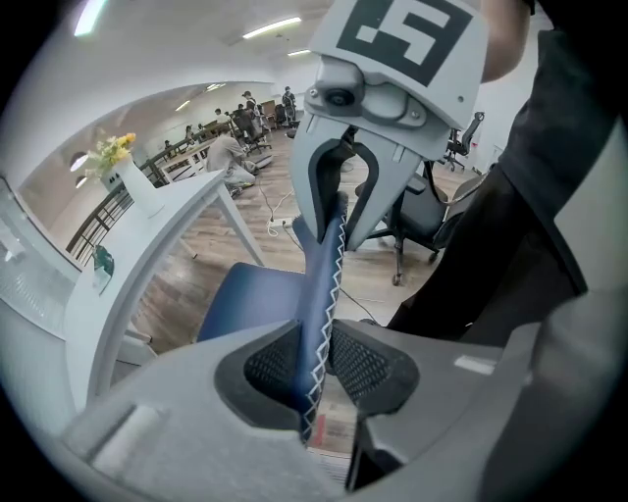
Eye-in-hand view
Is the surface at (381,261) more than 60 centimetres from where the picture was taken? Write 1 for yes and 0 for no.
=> 1
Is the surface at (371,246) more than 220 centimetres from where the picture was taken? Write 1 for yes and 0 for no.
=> 0
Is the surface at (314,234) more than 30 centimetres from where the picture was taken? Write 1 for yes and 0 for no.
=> 0
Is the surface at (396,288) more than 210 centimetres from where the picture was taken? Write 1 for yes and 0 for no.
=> 0
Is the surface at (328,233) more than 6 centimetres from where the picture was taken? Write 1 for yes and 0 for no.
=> 1
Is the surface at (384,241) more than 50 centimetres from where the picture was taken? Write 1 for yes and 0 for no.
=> 1
